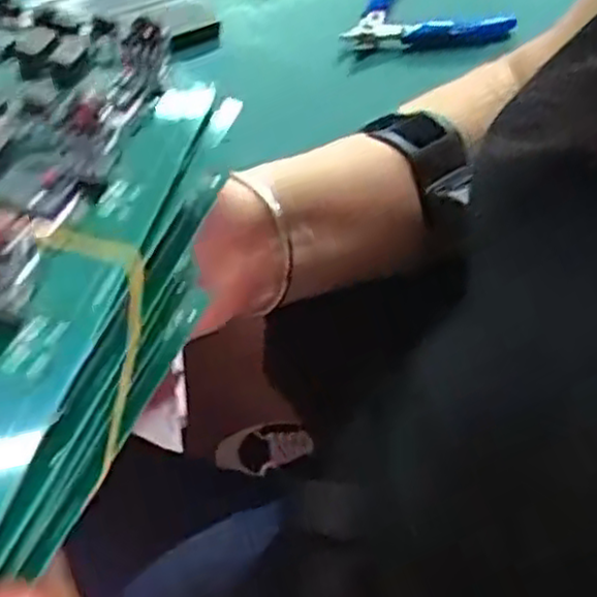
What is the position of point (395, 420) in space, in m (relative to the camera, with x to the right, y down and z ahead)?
(0.044, 0.055, 0.342)

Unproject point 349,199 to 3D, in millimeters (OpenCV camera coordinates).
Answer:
(23, -43, 336)

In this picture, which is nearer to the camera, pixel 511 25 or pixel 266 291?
pixel 266 291

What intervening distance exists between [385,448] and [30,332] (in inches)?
8.97

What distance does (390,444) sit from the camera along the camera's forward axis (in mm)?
342

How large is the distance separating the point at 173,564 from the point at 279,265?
8.23 inches

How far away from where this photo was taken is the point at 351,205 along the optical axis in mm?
336

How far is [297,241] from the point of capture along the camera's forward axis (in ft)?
1.049

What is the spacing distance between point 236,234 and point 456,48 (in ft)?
0.951

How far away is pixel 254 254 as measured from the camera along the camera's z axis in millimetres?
304

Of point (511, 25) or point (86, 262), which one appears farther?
point (511, 25)

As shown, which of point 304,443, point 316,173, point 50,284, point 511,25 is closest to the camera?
point 50,284

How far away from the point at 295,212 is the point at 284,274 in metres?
0.026

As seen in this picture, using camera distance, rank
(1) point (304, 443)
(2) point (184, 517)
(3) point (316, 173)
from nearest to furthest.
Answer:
1. (3) point (316, 173)
2. (2) point (184, 517)
3. (1) point (304, 443)

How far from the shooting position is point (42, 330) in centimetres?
14.4

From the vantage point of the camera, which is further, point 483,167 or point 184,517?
point 184,517

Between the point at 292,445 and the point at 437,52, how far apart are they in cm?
67.3

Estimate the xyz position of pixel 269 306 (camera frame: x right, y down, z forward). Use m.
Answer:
(-0.012, 0.003, 0.324)

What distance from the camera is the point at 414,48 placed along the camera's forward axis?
50.2cm

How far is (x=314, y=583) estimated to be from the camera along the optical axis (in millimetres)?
366

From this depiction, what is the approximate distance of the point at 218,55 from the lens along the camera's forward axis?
1.585 feet

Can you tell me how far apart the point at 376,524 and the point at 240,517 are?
0.145m

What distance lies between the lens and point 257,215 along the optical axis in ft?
0.991
